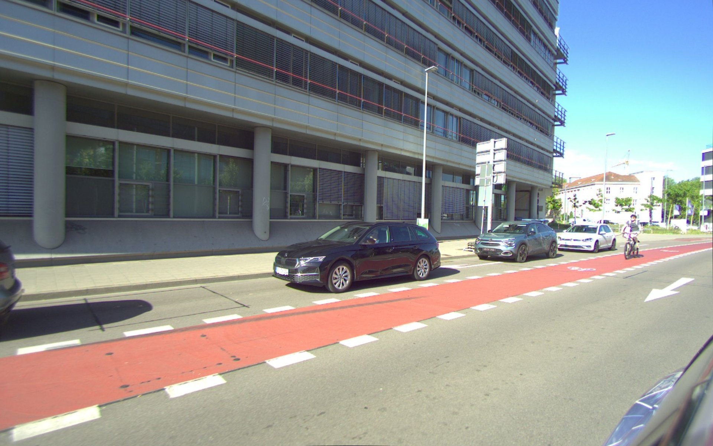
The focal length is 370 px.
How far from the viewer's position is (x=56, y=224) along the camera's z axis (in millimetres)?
9069

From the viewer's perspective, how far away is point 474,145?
2351cm

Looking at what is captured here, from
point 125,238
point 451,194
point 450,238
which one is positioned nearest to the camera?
point 125,238

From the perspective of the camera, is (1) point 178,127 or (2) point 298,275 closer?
(2) point 298,275

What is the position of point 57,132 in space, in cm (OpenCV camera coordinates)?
(-722, -203, 904)

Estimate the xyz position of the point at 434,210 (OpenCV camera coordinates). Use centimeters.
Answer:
(490, -49, 2182)

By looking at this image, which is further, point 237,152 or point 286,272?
point 237,152

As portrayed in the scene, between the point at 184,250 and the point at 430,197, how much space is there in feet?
48.8

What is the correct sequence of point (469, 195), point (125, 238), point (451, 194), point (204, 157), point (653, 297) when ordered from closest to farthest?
point (653, 297) → point (125, 238) → point (204, 157) → point (451, 194) → point (469, 195)

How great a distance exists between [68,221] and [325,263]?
7.33 m

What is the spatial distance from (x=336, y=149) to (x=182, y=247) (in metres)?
8.13

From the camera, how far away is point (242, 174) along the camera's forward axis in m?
13.8

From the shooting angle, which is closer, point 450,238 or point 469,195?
point 450,238

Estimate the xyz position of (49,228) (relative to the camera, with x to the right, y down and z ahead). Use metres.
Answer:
(-7.35, 0.24, 8.96)

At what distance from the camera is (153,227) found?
11023 mm

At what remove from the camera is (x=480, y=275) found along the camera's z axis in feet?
32.8

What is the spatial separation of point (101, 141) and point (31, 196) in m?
2.27

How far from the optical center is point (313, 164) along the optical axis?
612 inches

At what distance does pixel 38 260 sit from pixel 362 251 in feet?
25.3

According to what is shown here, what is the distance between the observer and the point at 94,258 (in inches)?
376

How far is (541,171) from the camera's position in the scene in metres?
33.6

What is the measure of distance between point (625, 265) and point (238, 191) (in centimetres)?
1380

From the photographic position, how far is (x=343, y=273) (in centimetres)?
765
